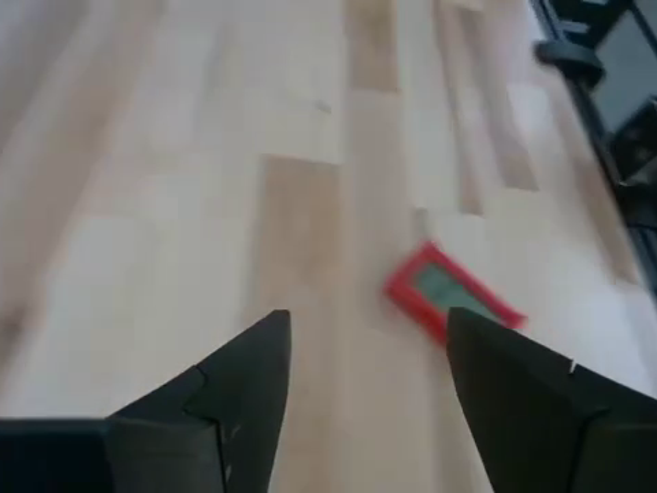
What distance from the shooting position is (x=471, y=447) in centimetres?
19.3

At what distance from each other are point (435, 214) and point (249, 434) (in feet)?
0.697

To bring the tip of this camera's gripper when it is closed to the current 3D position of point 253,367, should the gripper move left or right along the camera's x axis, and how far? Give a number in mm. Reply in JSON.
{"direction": "left", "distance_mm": 24}

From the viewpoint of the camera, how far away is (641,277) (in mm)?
261

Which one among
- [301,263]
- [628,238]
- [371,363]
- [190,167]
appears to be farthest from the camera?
[628,238]

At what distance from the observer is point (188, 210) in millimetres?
235

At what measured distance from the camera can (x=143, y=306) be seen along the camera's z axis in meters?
0.203

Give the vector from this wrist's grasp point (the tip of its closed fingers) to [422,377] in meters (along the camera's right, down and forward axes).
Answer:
(0.032, 0.041, 0.097)

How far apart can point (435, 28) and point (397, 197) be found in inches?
7.77

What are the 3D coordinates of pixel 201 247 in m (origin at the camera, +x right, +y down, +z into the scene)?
(-0.064, 0.000, 0.224)

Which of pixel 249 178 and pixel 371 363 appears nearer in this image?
pixel 371 363

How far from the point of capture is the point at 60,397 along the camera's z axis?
177 mm

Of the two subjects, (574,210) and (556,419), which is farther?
(574,210)

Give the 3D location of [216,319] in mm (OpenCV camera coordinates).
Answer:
(-51, 34, 205)

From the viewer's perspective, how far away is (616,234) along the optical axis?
0.277 meters

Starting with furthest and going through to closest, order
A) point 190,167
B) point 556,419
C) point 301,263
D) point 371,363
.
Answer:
point 190,167, point 301,263, point 371,363, point 556,419

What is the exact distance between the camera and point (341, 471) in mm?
179

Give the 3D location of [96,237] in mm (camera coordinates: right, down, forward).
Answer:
(-113, -4, 217)

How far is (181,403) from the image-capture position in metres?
0.061

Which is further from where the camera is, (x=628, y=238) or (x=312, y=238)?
(x=628, y=238)

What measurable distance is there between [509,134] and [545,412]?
0.934 ft

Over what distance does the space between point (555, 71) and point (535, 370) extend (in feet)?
1.228

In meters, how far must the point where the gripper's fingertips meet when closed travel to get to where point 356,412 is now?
0.099

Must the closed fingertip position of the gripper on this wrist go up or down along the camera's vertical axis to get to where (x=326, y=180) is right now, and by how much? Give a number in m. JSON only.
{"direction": "up", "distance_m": 0.059}

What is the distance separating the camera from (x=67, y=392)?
178 mm

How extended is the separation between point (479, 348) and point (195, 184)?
7.73 inches

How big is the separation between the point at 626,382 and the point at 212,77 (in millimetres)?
301
